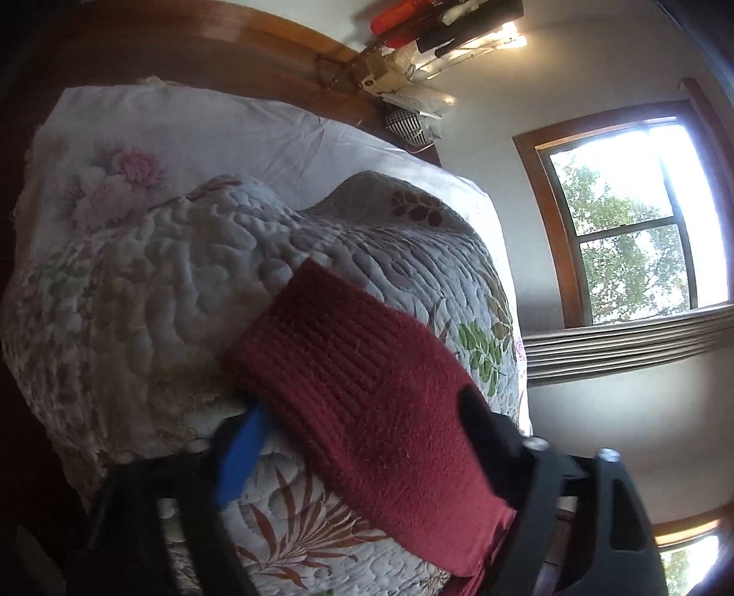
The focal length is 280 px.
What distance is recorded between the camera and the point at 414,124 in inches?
68.72

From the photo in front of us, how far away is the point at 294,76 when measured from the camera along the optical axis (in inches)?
49.95

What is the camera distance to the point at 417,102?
1648 mm

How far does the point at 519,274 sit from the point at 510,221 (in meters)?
0.38

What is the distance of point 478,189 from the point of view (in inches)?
43.24

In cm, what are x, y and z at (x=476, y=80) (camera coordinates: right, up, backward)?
(86.4, 182.7, -154.6)

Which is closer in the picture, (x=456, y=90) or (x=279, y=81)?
(x=279, y=81)

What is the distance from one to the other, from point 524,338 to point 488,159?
129.8 centimetres

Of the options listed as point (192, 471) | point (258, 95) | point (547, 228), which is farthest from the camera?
point (547, 228)

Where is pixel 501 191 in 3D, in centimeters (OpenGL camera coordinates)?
(94.0, 83.7, -169.4)

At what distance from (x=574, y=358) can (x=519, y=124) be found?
1674mm

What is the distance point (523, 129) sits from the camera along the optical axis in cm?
146.5

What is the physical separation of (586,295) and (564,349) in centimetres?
43.4

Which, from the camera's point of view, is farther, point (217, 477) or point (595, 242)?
point (595, 242)

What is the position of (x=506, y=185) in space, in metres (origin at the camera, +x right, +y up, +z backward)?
(0.974, 0.871, -1.658)

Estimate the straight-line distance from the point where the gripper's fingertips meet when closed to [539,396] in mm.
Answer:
2076

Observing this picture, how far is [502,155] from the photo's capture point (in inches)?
64.03

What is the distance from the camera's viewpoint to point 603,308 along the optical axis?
4.774 ft

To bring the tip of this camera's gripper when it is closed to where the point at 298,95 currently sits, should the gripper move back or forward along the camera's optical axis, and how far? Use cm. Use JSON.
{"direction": "forward", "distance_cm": 116.5}

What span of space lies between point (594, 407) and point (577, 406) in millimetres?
140

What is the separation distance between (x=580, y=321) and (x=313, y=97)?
2.28m

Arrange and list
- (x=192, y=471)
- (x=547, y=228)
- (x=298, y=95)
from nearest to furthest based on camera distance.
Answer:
(x=192, y=471) < (x=298, y=95) < (x=547, y=228)

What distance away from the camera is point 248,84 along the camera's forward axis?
1.03 metres

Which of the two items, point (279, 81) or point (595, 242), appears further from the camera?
point (595, 242)

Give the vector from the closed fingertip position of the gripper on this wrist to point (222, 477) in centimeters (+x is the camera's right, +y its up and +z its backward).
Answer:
(-3.7, -0.7, 7.6)

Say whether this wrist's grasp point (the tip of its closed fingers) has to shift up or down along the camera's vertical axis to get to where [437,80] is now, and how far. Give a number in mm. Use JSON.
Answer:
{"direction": "up", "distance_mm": 2010}

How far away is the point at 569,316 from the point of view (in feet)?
5.02
